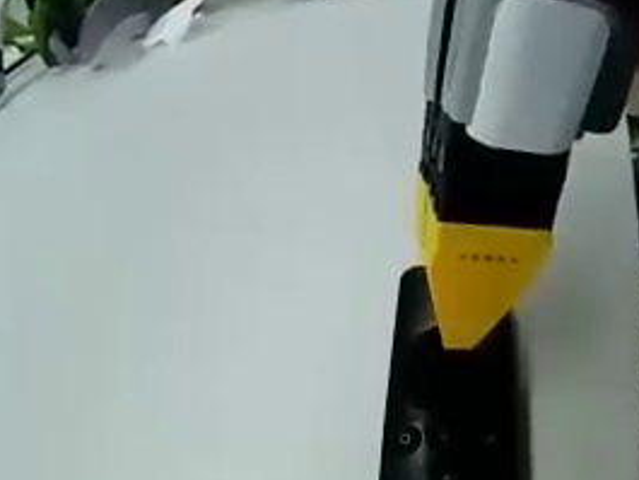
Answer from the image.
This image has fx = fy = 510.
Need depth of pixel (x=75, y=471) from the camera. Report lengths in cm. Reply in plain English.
The depth of pixel (x=75, y=471) is 15.2cm.
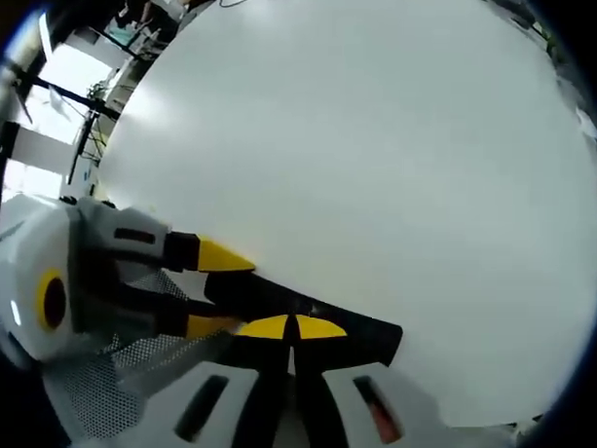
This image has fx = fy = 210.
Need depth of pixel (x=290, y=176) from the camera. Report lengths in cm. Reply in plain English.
The depth of pixel (x=290, y=176) is 15.6cm.
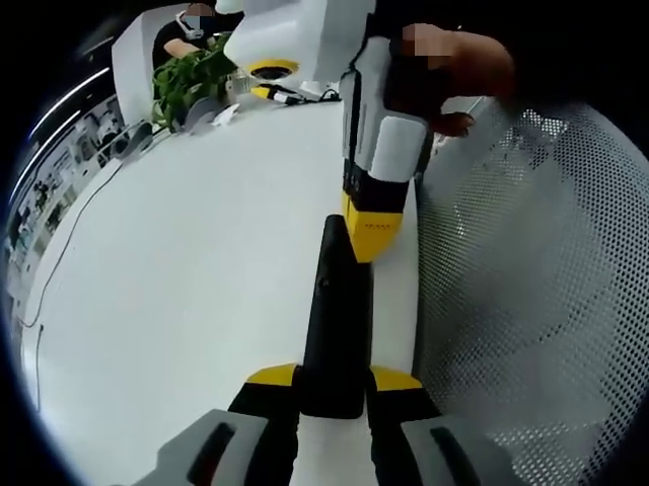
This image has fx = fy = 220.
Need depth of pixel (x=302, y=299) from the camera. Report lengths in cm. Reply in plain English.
The depth of pixel (x=302, y=299) is 14.5cm.
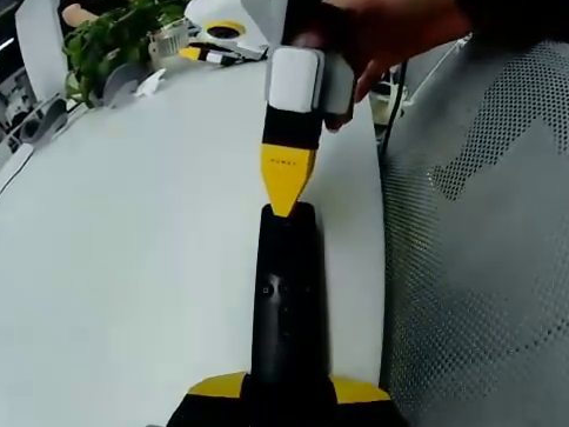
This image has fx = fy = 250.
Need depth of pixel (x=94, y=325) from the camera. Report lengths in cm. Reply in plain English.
The depth of pixel (x=94, y=325) is 12.3cm.
